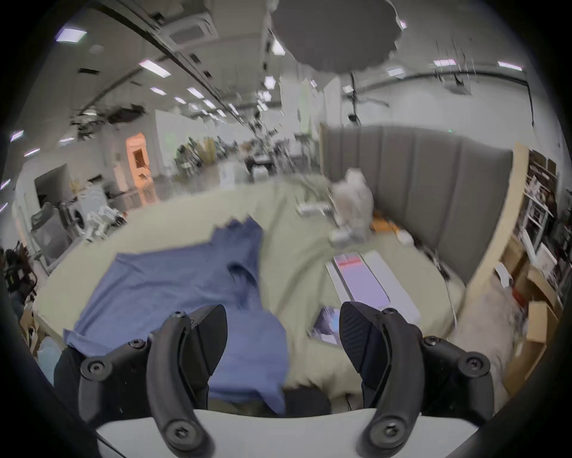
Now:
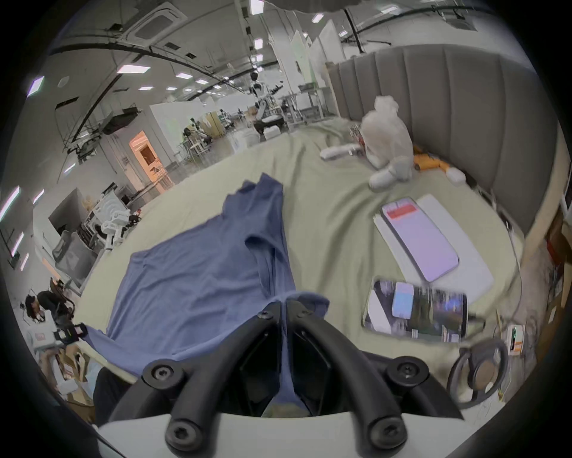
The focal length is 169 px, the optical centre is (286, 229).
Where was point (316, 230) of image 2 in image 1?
[282, 268]
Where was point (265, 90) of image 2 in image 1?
[263, 131]
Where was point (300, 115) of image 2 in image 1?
[290, 162]
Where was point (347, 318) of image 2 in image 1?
[295, 331]
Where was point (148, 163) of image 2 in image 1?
[138, 167]
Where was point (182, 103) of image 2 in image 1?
[185, 118]
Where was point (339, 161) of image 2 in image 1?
[311, 218]
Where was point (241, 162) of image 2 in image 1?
[230, 198]
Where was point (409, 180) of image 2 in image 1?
[363, 239]
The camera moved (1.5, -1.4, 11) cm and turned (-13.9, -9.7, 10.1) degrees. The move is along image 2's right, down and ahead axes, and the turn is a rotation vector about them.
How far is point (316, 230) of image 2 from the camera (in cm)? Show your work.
Match in image 1: (282, 268)
Lens distortion: small
With the camera's turn undone = (282, 268) rotated by (13.9, 9.7, -10.1) degrees = (314, 224)
Parallax in y = 224 - 230 = -6 px, too small to triangulate
Depth ~ 31.0 cm
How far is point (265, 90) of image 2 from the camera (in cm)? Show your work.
Match in image 1: (263, 131)
Lens distortion: too large to triangulate
Depth ~ 295.3 cm
